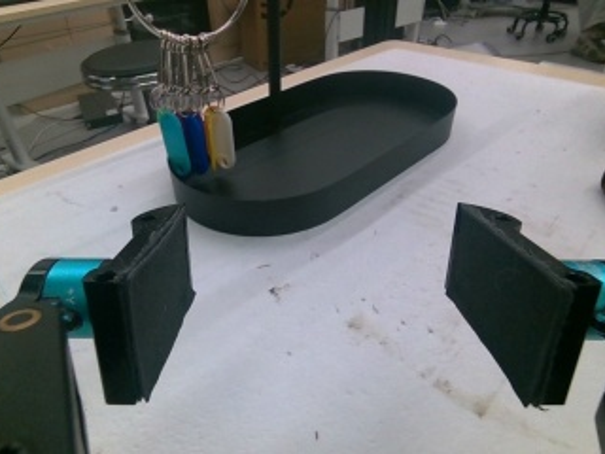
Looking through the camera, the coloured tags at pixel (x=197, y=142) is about 31.5 centimetres away.
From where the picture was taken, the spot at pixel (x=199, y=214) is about 28.5 centimetres away.
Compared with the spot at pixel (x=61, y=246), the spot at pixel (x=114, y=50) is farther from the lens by 86.2 centimetres.
